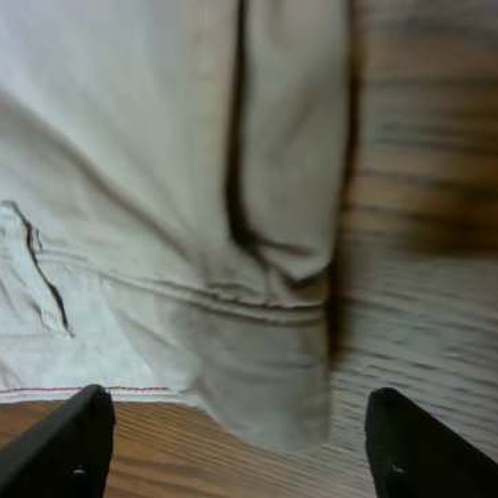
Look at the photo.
With the gripper as reference, the beige cloth at 71,168 sits to the left.
Along the tool axis, the beige cloth at 71,168 sits beyond the tool tip by 3in.
